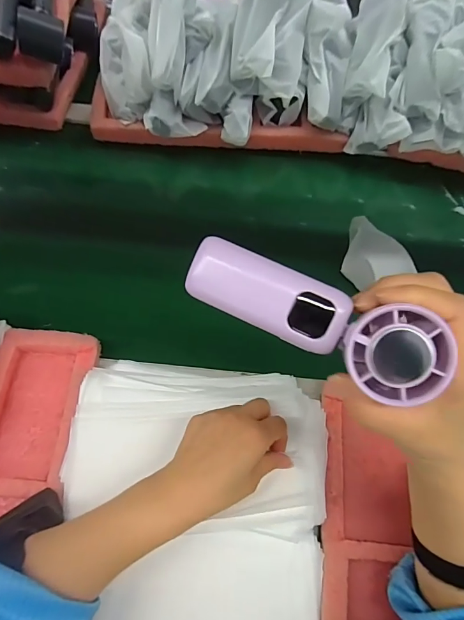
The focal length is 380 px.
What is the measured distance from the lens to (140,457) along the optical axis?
1.173ft

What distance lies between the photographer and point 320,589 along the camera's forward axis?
342mm

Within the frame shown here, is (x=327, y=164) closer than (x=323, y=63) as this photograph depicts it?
No

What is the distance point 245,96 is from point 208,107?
0.058 metres

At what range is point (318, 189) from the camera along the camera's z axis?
71.5cm

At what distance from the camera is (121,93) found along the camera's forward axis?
0.612m

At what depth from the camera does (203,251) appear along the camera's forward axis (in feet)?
0.760

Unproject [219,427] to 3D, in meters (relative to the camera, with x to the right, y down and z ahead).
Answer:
(-0.011, 0.103, 0.329)

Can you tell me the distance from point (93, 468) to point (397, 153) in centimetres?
62.2

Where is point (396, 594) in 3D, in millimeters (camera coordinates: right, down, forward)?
(143, 248, 319)

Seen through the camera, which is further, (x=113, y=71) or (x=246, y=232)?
(x=246, y=232)

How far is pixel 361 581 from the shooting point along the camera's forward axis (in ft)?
1.145

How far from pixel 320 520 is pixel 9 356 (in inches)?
14.60

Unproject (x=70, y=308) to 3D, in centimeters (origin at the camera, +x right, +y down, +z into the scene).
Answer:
(-21.7, -0.1, 51.4)

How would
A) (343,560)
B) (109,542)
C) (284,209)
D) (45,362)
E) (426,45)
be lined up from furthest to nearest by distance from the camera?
(284,209) → (426,45) → (45,362) → (343,560) → (109,542)

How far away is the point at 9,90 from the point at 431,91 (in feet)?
2.089

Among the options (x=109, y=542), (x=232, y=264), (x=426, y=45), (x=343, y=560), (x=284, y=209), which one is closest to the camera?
(x=232, y=264)

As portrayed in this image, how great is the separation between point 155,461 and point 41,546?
0.109m

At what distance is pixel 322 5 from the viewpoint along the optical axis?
61.0cm

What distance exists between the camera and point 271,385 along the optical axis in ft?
1.381

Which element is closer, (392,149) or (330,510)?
(330,510)

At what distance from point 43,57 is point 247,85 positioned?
0.973ft

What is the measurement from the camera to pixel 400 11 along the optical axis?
575mm
